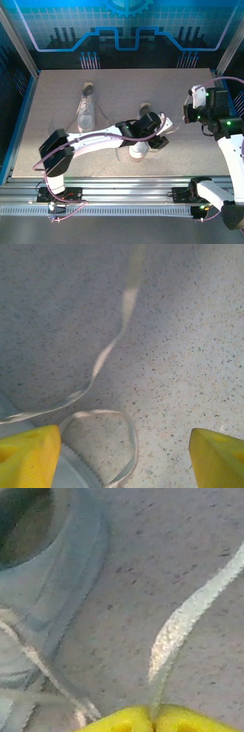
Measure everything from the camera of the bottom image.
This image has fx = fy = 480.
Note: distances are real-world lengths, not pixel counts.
From pixel (x=214, y=496) to pixel (x=9, y=572) it is 8 inches.
Relative to the camera, pixel (x=221, y=657) sits at a depth of 14 inches.
The camera depth at pixel (x=214, y=496) is 16 inches.
Looking through the camera, pixel (x=115, y=660) is about 15 inches away.
Of pixel (x=216, y=716) and pixel (x=9, y=572), the shallower in depth is pixel (x=9, y=572).
